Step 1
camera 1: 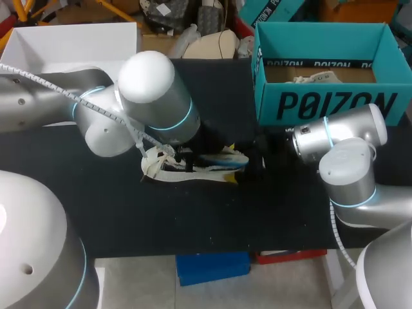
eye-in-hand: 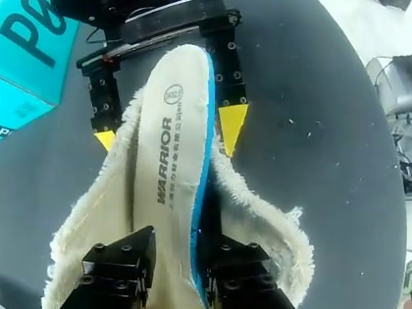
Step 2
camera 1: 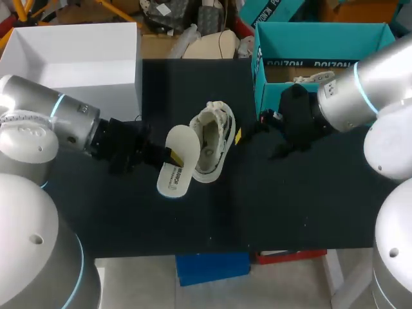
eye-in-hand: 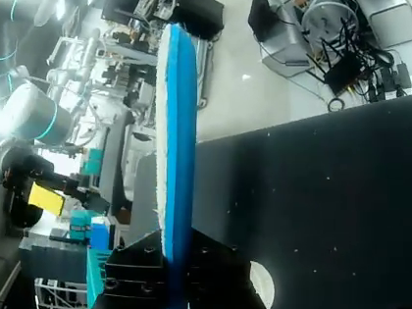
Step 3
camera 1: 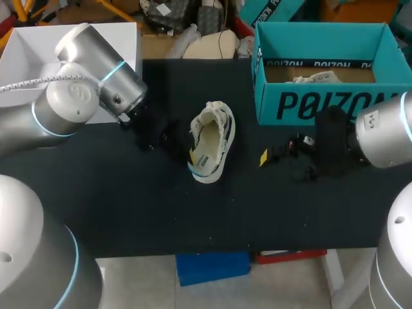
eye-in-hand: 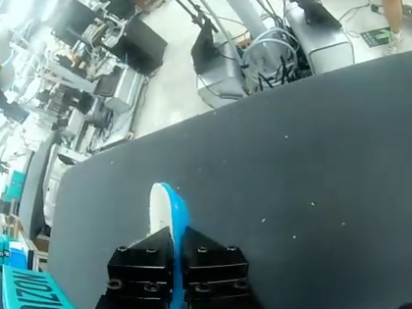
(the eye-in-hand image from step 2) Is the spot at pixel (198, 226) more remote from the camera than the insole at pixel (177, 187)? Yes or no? Yes.
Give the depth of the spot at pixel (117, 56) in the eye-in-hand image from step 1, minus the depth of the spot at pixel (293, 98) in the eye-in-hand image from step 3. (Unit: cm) -5.1 centimeters.
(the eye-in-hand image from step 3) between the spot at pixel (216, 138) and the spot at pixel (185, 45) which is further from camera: The spot at pixel (185, 45).
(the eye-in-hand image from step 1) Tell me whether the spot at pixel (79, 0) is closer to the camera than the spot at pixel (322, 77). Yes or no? Yes.
